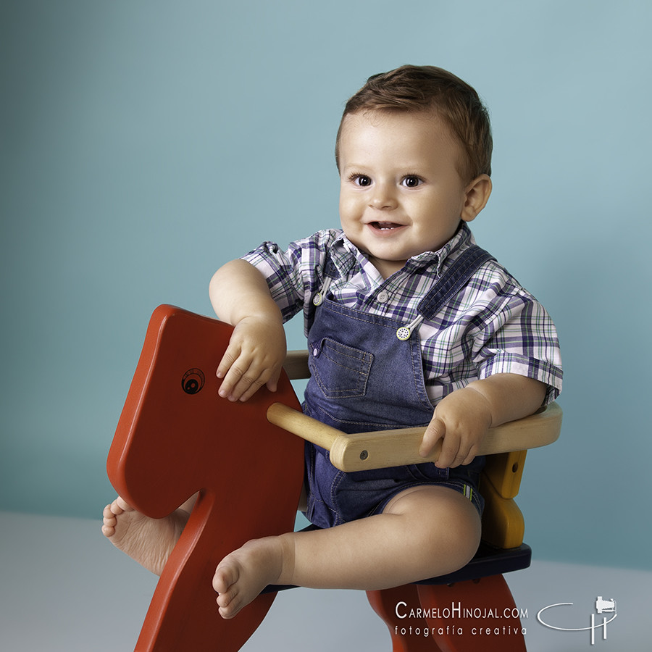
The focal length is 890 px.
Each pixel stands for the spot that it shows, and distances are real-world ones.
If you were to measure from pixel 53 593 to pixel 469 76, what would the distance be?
1146mm

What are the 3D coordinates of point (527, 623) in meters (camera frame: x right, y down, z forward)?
(0.32, 0.47, 1.42)

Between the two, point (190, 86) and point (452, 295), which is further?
point (190, 86)

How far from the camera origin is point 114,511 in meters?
1.05

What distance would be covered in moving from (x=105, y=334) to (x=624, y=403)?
1063mm

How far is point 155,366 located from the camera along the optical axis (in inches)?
34.4

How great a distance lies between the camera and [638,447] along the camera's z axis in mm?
1583

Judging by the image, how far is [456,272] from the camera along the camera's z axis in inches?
42.4

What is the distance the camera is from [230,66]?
175 centimetres

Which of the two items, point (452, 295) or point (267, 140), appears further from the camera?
point (267, 140)

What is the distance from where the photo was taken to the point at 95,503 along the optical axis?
5.83 feet

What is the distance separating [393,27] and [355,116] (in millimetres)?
643

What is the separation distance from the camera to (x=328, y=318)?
111cm

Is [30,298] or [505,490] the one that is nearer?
[505,490]

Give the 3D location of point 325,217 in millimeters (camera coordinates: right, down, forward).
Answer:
(-1, -211, 1737)

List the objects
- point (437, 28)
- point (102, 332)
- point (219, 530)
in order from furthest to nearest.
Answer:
point (102, 332), point (437, 28), point (219, 530)

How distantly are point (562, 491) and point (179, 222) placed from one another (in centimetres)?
92

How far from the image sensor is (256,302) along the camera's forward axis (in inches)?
40.9

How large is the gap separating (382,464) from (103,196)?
3.91 ft

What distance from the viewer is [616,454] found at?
160 cm

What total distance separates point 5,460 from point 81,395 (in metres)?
0.20

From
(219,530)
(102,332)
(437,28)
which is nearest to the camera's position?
(219,530)

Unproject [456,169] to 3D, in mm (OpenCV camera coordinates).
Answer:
(156, -189, 1071)
